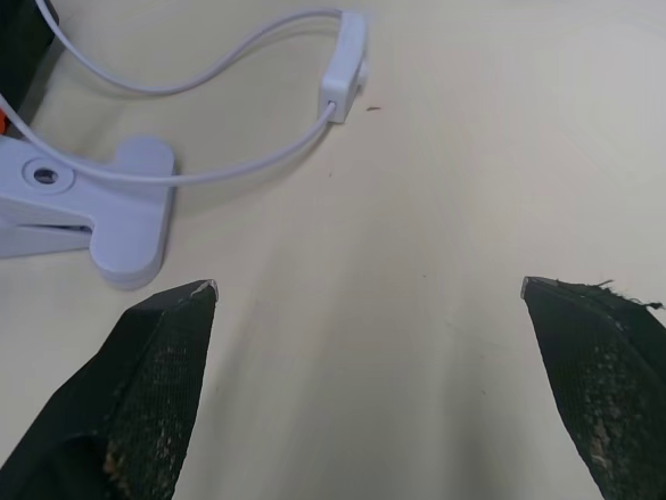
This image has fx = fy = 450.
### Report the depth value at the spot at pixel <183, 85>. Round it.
25 centimetres

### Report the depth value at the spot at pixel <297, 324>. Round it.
17 centimetres

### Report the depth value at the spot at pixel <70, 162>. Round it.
18 centimetres

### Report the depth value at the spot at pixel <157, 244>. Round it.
19 centimetres

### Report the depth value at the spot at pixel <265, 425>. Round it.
15 centimetres

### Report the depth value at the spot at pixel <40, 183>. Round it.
18 centimetres

